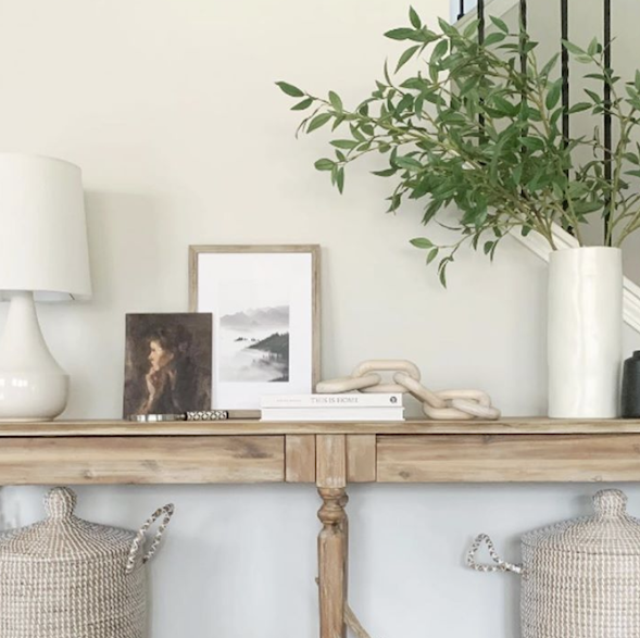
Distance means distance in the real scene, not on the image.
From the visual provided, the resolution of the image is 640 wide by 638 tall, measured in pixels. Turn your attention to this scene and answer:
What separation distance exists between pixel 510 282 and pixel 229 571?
39.2 inches

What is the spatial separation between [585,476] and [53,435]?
1.07 metres

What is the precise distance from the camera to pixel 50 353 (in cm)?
198

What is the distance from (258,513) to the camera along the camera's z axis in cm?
213

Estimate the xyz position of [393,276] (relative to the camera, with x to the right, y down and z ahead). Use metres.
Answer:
(0.18, -0.10, 2.12)

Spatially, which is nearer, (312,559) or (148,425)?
(148,425)

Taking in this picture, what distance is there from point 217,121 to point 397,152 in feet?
1.51

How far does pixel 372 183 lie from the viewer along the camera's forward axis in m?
2.13

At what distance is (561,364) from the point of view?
6.11 feet

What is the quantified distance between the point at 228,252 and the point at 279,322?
21 cm

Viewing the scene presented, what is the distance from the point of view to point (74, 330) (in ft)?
7.05

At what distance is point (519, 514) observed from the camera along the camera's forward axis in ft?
6.87

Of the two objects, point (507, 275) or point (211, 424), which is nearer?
point (211, 424)

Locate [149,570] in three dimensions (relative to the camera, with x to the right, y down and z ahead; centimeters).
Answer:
(-42, 62, 213)

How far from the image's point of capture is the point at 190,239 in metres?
2.15

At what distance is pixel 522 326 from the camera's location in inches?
82.6

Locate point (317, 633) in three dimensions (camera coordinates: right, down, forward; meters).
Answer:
(-0.01, 0.78, 2.11)

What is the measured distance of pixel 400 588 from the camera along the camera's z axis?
2098 millimetres

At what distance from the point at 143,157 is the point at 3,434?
789 mm

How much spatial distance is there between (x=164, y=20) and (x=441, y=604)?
1.61 m
